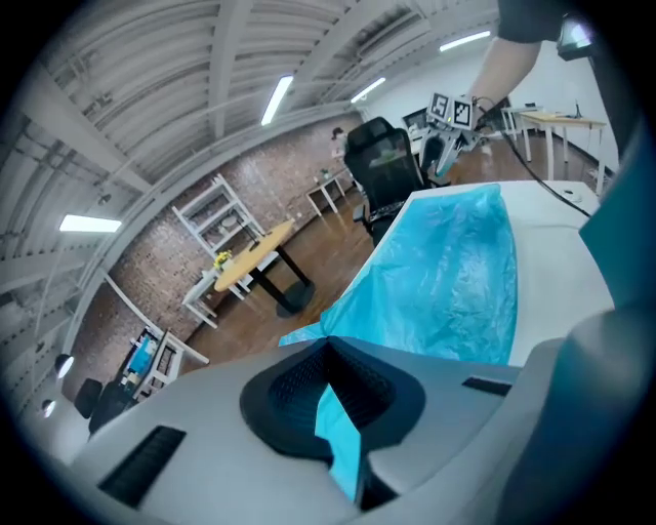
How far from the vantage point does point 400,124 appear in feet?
13.223

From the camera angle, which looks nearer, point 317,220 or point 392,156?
point 392,156

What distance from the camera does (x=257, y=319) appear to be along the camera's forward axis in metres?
1.891

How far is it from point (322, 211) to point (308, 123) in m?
2.653

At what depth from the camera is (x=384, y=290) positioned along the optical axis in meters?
0.281

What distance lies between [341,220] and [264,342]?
2.460 metres

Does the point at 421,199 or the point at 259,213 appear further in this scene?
the point at 259,213

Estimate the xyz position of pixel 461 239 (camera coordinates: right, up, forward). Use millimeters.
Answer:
(280, 39, 253)

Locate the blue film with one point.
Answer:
(343,436)

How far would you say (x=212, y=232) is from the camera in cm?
278.6

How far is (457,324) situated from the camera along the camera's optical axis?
0.532 feet

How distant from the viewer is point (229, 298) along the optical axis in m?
3.063

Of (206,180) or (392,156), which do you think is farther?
(206,180)

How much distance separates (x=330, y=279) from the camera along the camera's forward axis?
1.755 metres

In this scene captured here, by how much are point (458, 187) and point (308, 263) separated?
6.960 ft

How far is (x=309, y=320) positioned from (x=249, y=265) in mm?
759

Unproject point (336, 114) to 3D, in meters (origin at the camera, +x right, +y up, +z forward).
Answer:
(0.420, 4.795, 4.024)

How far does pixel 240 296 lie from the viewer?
8.578 ft

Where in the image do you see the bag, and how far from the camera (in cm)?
(450, 277), 21.7 cm
